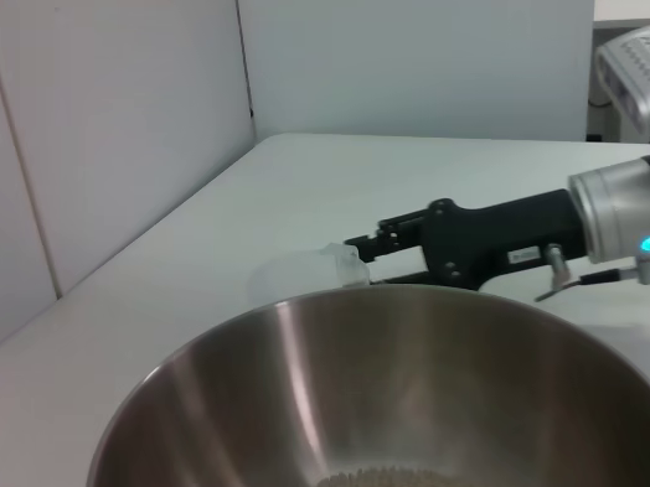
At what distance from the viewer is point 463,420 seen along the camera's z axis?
0.38 meters

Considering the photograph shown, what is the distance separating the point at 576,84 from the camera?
0.84 metres

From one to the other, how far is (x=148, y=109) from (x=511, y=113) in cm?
41.5

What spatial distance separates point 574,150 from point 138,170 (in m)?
0.44

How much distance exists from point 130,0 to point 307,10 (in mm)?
250

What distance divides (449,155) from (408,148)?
52 millimetres

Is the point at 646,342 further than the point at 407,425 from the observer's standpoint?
Yes

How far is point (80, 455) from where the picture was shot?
1.412ft

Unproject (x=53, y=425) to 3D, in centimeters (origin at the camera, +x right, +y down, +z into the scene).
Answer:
(-16.2, 10.9, 45.7)

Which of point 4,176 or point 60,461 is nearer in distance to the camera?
point 60,461

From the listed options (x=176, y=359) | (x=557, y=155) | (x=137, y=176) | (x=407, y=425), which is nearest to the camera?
(x=176, y=359)

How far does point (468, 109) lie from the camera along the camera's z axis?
2.861 feet

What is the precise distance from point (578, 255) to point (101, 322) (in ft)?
1.10

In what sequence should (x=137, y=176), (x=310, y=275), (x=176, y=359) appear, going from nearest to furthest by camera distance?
(x=176, y=359) → (x=310, y=275) → (x=137, y=176)

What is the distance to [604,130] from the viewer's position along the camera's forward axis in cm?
178.1

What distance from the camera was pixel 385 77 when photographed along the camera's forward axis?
87.0cm

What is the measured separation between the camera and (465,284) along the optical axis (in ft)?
1.47

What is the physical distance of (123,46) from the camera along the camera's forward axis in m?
0.65

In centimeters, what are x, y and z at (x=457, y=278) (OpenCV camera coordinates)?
(7.8, 2.0, 44.6)

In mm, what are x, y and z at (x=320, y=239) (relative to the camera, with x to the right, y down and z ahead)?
(-4, -3, 648)

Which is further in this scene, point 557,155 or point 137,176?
point 557,155

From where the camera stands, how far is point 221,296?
57.5cm

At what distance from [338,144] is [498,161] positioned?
19.1 centimetres
